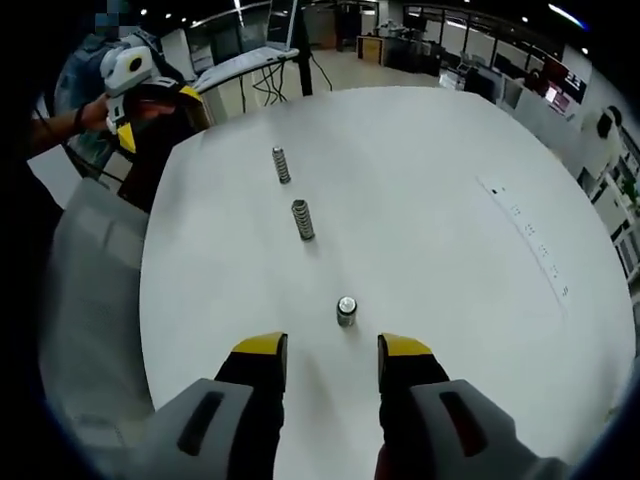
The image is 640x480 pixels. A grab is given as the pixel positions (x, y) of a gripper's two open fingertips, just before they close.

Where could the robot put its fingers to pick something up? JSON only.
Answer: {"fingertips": [[284, 221], [323, 225]]}

